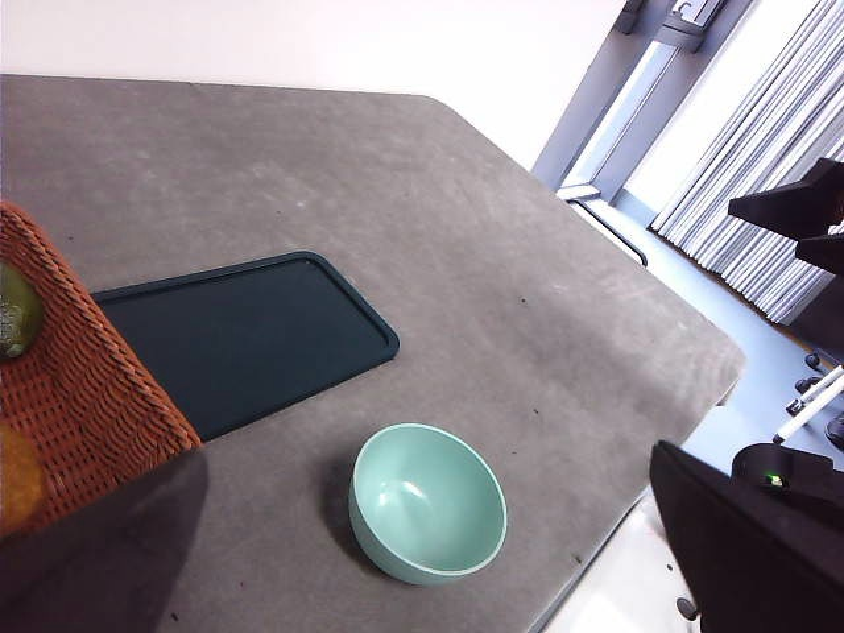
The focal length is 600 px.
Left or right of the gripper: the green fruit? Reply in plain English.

With the gripper as reference, the green fruit sits to the left.

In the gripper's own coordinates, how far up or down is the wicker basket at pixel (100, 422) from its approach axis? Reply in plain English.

For the arm to point straight at the wicker basket at pixel (100, 422), its up/down shift in the end effector's frame is 13.3 centimeters down.

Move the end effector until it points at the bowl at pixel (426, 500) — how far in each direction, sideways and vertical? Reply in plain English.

Pointing the fingers straight at the bowl calls for a shift of 0.5 centimeters left and 23.6 centimeters down.

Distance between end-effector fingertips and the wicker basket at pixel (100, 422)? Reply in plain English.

The wicker basket sits 35.2 centimeters from the gripper's fingertips.

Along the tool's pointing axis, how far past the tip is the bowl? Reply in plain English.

In the gripper's forward direction, the gap from the tips to the bowl measures 29.4 centimeters.

